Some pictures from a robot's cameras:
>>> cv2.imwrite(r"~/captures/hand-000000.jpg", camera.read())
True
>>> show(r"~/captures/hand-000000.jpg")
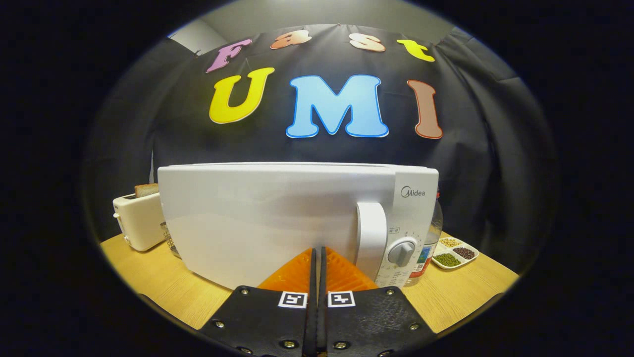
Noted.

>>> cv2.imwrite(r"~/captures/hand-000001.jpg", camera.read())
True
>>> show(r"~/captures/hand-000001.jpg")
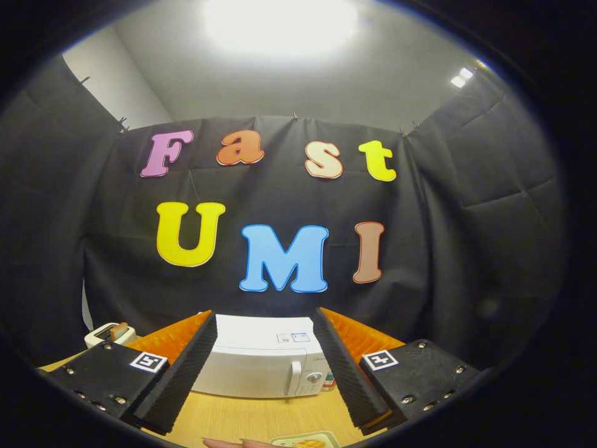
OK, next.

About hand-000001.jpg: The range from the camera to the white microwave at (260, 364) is 35.3 centimetres.
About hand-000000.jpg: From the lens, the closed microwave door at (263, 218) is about 13.9 centimetres away.
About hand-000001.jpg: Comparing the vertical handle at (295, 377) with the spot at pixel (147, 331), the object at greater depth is the spot at pixel (147, 331).
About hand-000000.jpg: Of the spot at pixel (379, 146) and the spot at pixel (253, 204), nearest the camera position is the spot at pixel (253, 204).
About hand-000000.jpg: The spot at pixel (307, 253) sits 12.7 centimetres from the camera.
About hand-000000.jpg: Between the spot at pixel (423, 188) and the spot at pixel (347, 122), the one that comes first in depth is the spot at pixel (423, 188).
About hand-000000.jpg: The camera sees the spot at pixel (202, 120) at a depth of 51.0 centimetres.
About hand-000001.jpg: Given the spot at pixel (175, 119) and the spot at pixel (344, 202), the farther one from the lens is the spot at pixel (175, 119).
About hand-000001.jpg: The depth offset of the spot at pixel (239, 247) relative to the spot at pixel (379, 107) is -107.1 centimetres.
